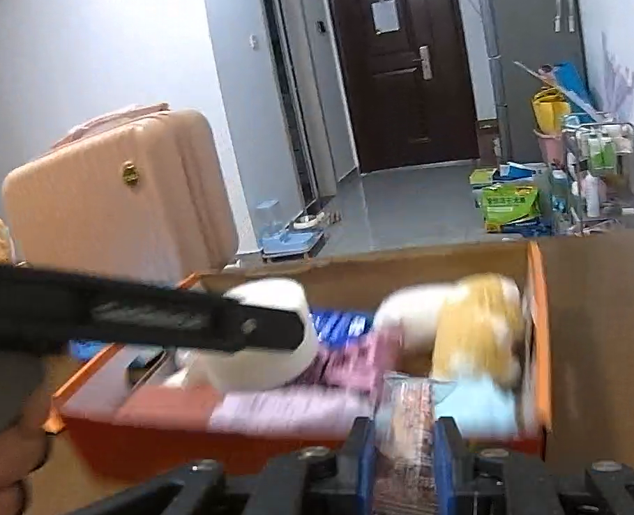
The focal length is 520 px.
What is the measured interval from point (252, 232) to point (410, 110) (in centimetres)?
219.2

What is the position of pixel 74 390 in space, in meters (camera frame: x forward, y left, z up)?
(0.339, 0.179, -0.090)

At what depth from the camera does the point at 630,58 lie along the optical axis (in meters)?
1.554

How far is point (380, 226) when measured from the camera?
3.183m

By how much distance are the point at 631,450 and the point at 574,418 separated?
0.152 ft

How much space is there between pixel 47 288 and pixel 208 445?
0.160 m

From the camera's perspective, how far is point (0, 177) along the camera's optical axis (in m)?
3.351

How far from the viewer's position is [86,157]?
0.561m

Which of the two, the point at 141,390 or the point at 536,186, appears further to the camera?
the point at 536,186

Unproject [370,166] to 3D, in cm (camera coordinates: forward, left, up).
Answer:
(468.8, -46.9, 83.0)

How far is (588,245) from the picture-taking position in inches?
20.28

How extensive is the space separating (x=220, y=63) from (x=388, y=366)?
267.7 cm

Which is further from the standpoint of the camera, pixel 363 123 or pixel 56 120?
pixel 363 123

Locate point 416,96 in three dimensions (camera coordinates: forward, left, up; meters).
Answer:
(4.378, -0.838, 1.434)

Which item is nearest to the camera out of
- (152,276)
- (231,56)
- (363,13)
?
(152,276)

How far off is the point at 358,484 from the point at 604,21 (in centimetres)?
237.1

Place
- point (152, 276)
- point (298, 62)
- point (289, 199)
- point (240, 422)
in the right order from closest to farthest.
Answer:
point (240, 422) < point (152, 276) < point (289, 199) < point (298, 62)

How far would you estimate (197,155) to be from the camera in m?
0.609

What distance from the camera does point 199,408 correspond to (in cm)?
33.8

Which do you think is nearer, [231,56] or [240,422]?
[240,422]

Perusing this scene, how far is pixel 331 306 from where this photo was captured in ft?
1.496

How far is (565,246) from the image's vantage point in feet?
1.738

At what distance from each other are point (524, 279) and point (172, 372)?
30.8 cm
